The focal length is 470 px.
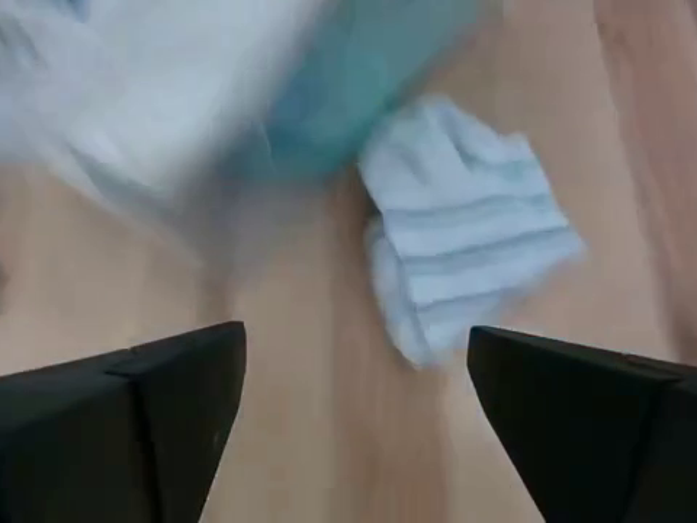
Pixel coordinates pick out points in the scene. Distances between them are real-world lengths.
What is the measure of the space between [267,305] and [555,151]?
154 millimetres

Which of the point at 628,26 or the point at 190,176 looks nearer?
the point at 190,176

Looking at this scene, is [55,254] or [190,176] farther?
[55,254]

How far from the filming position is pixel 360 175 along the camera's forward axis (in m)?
0.235

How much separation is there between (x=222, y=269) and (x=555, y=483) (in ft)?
0.577

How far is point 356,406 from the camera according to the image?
0.642 ft

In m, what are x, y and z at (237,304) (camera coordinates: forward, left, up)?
(0.218, 0.052, -0.020)

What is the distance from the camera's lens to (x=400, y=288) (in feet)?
0.639

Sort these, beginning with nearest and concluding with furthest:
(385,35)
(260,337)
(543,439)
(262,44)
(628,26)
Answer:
1. (543,439)
2. (262,44)
3. (385,35)
4. (260,337)
5. (628,26)

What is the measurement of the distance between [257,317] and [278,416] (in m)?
0.045

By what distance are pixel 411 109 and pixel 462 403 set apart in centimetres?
13.8

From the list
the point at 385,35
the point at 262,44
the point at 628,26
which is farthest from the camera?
the point at 628,26

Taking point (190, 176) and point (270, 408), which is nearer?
point (190, 176)

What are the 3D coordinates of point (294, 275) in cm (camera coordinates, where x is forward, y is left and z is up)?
(22.0, 2.6, -0.7)

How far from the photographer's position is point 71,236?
0.794ft

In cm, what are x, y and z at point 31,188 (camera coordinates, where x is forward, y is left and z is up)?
(25.7, 18.3, 4.2)

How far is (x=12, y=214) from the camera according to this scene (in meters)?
0.252

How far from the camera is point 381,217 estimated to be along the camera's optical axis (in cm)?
20.8

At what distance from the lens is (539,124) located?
9.29 inches

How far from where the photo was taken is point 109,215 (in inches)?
9.61

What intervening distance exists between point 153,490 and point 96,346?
0.604ft

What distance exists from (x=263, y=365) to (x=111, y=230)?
0.114 metres

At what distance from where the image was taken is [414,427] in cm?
19.0
